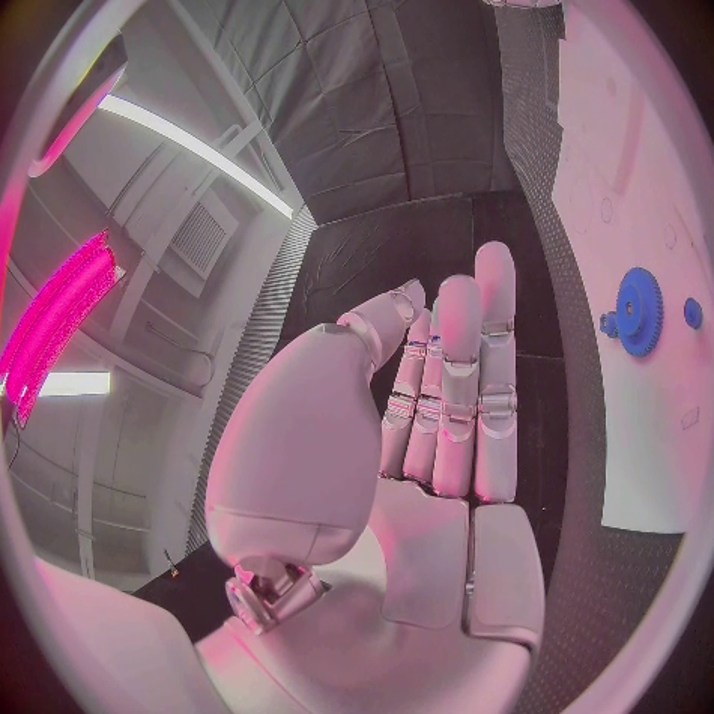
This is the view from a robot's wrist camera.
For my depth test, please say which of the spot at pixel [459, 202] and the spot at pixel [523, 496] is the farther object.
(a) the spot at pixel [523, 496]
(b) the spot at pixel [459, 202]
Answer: b
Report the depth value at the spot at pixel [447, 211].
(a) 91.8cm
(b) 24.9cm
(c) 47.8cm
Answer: a
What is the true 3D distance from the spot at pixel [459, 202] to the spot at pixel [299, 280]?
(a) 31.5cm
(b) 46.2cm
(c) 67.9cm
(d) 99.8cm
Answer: d
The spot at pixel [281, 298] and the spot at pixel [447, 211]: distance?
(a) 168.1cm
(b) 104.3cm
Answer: b
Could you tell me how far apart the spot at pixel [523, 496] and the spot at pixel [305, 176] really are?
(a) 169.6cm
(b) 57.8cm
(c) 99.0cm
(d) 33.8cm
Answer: a
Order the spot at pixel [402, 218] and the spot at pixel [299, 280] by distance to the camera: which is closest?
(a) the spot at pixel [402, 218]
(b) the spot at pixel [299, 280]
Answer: a
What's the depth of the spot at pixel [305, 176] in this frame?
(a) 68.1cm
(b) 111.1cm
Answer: b
